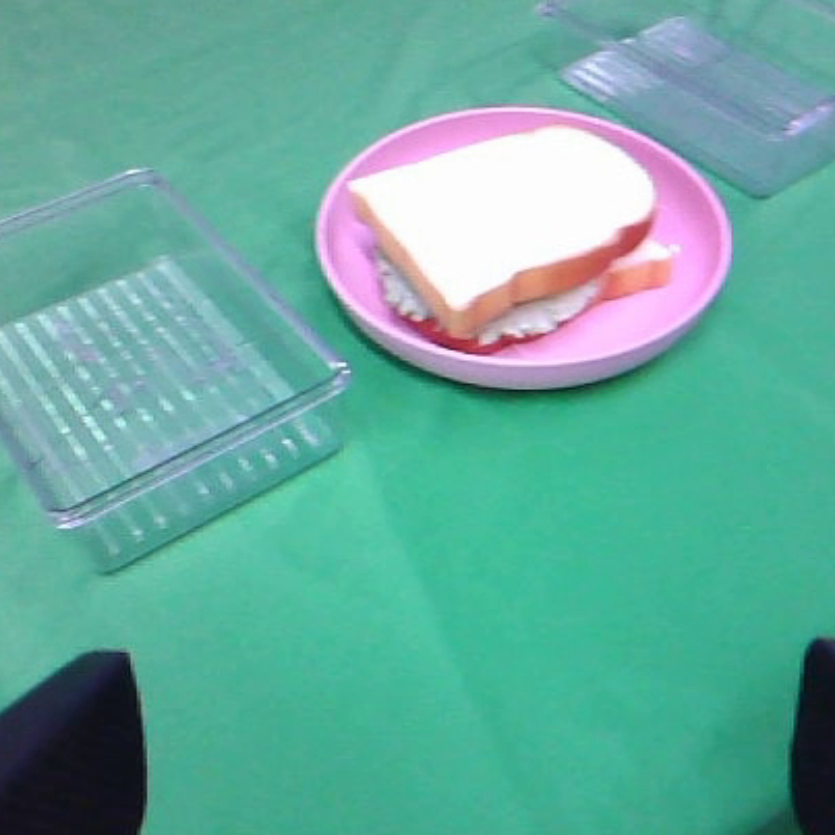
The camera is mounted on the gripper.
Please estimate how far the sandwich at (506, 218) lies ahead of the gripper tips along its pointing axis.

15.9 in.

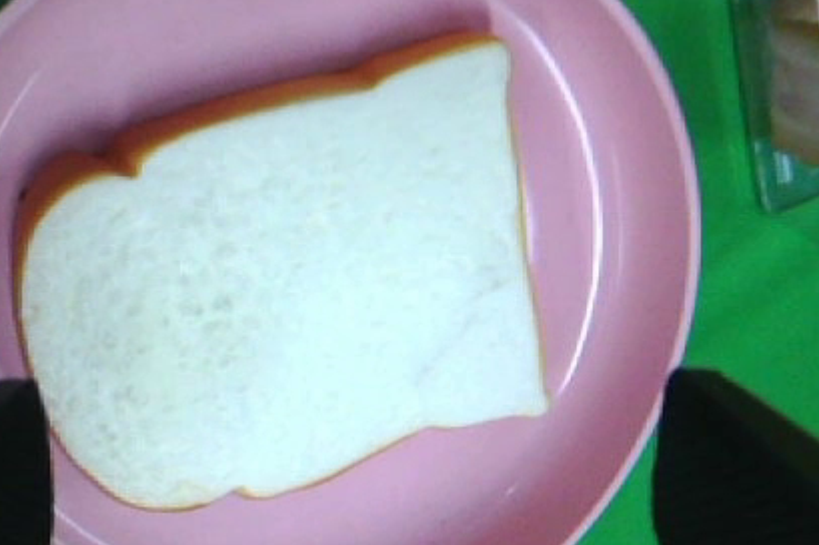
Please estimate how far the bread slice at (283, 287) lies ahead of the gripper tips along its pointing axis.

4.5 in.

